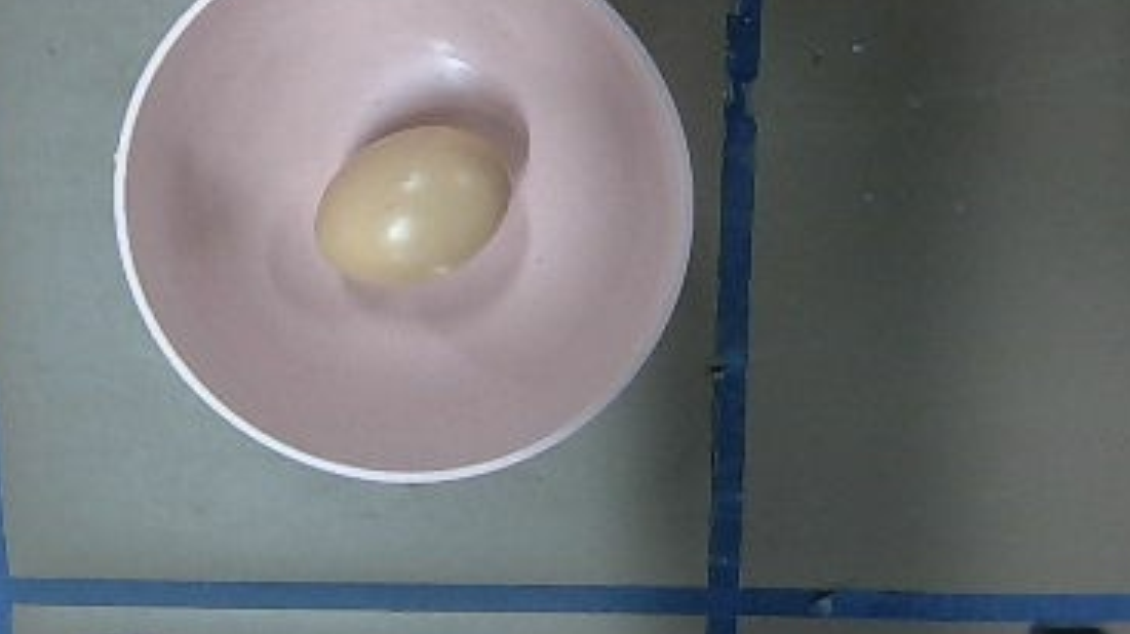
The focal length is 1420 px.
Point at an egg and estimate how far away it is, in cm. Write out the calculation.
Position in the image: (414, 204)
Endpoints: (317, 240), (505, 172)
Size in pixels = sqrt((505 - 317)^2 + (240 - 172)^2) = 200 px
Actual size: about 5.7 cm
Distance from the camera = focal length * actual size / size in pixels = 1420 * 5.7 / 200 = 40.5 cm
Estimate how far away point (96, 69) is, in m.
0.43
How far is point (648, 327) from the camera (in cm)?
37.6
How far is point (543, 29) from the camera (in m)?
0.40
